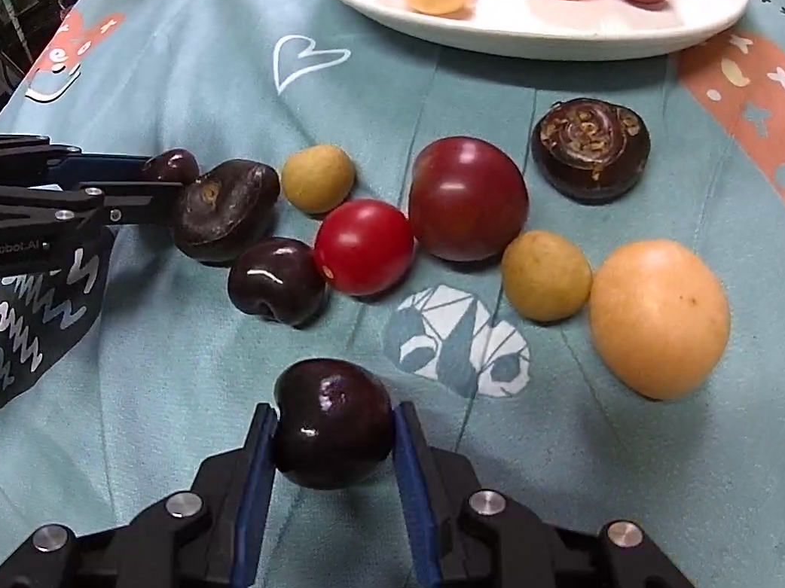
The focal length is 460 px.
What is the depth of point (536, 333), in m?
0.13
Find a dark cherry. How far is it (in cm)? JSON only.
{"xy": [333, 434], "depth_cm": 10.7}
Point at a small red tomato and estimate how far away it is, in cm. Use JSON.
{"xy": [366, 241], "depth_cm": 13.8}
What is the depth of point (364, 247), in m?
0.14
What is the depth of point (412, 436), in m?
0.10
